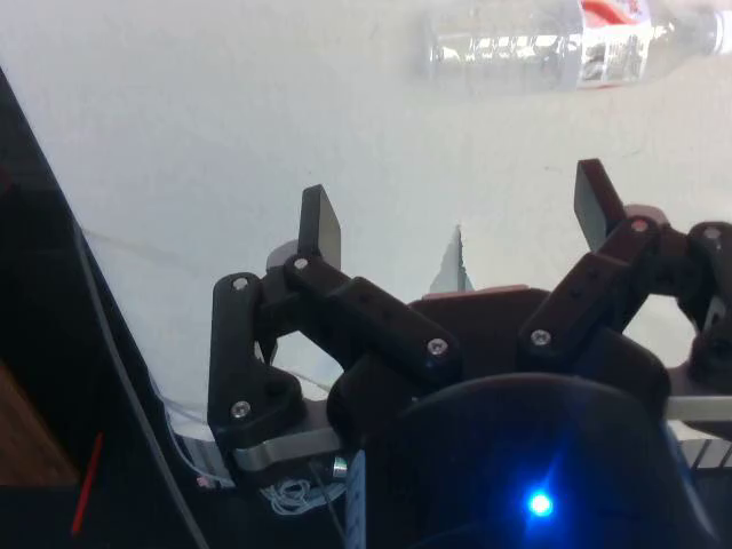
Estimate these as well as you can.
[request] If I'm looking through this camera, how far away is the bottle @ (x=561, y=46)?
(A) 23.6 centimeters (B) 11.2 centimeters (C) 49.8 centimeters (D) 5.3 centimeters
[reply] (C)
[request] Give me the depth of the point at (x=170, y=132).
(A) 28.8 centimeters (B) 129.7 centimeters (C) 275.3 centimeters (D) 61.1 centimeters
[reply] (D)
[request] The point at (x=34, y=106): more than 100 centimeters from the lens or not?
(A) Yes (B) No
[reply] (B)
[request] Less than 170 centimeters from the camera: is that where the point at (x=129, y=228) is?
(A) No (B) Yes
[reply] (B)
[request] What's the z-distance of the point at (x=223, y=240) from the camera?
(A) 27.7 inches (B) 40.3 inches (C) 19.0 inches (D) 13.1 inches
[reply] (A)
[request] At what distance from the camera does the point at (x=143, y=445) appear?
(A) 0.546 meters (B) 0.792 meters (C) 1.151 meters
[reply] (C)
